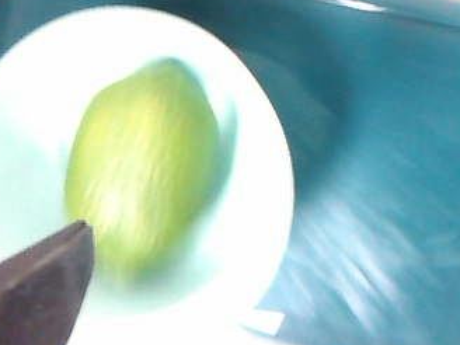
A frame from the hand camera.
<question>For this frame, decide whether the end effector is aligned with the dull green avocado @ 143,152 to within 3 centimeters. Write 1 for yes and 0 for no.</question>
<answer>0</answer>
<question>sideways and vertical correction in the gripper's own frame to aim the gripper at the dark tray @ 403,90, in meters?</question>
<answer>0.032 right, 0.025 down</answer>
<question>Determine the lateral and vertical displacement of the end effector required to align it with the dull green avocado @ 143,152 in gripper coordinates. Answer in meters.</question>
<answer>0.064 left, 0.028 down</answer>
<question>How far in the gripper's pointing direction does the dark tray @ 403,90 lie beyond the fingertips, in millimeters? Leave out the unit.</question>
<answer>142</answer>
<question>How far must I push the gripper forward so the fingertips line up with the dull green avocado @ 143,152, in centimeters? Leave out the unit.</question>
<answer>9.2</answer>
